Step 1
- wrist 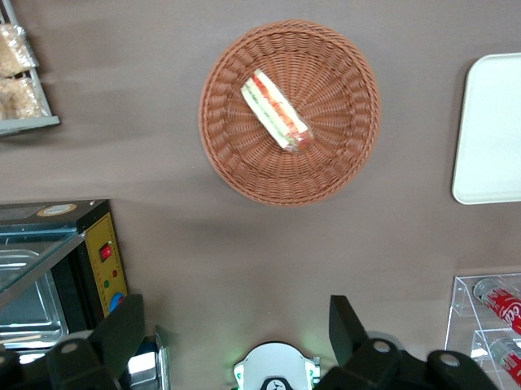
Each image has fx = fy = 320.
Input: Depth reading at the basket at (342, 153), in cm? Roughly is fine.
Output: 56 cm
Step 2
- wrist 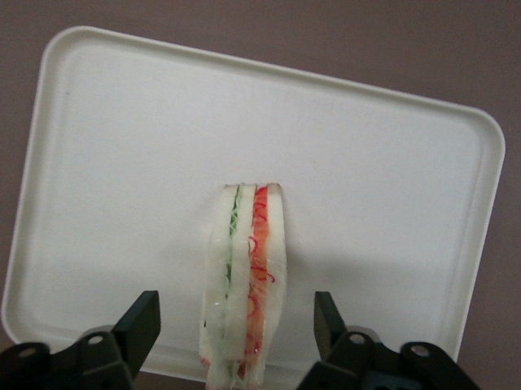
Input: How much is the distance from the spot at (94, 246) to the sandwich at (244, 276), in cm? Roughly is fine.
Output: 14 cm
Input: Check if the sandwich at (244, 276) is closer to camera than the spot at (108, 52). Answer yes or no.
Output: yes
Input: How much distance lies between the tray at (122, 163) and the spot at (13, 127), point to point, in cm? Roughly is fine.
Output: 9 cm
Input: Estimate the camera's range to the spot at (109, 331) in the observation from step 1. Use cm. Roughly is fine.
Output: 12 cm
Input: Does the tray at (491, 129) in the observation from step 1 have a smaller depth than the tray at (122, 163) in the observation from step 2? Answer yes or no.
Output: no
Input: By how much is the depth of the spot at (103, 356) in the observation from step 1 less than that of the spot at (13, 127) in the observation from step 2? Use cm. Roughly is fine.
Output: 15 cm
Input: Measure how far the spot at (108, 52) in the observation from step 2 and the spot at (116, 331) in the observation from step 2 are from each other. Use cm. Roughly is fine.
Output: 23 cm
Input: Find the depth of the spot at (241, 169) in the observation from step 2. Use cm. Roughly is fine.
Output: 26 cm
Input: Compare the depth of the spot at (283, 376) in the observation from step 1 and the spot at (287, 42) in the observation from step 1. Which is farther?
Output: the spot at (283, 376) in the observation from step 1
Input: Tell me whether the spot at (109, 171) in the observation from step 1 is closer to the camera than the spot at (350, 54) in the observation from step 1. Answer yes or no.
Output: no
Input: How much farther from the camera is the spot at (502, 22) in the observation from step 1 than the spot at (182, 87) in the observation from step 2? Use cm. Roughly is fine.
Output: 26 cm
